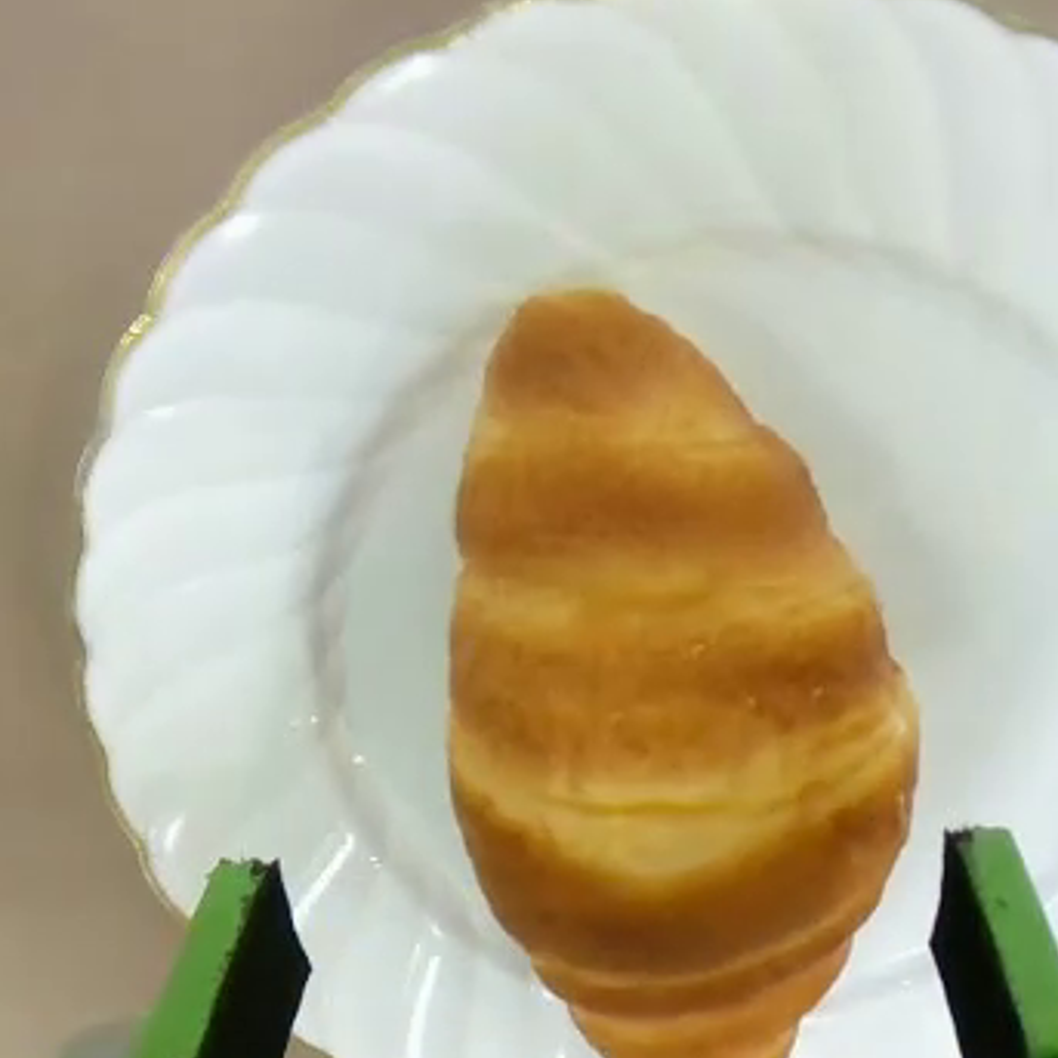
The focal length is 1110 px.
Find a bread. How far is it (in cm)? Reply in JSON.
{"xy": [673, 707], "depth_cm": 13.7}
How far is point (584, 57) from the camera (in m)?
0.135
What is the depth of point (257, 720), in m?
0.181
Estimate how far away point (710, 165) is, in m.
0.142
